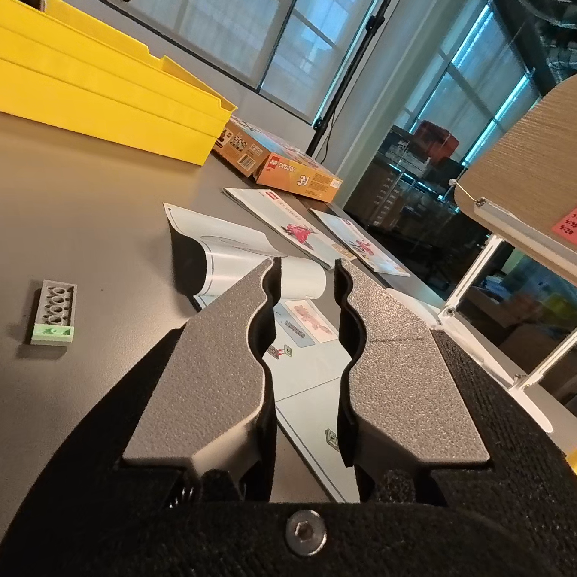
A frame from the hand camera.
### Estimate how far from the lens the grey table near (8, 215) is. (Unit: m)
It's about 0.244 m away.

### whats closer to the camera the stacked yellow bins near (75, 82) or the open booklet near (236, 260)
It's the open booklet.

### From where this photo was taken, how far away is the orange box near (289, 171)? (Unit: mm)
Close to 657 mm.

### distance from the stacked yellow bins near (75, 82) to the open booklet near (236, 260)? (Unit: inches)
roughly 11.0 in

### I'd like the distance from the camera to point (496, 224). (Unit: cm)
I'd say 40.3 cm.

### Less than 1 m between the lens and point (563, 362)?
no

